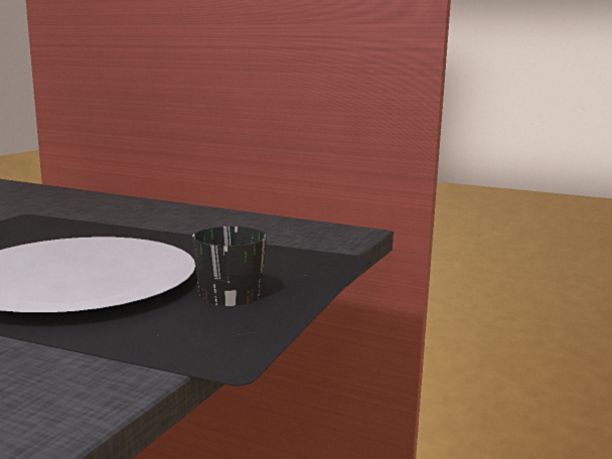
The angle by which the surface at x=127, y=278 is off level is 0°.
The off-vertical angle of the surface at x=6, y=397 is 90°.
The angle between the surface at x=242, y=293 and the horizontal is 85°.
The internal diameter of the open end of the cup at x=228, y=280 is 2.6 inches.
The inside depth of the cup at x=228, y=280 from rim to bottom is 2.1 inches.
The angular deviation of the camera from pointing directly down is 75°.
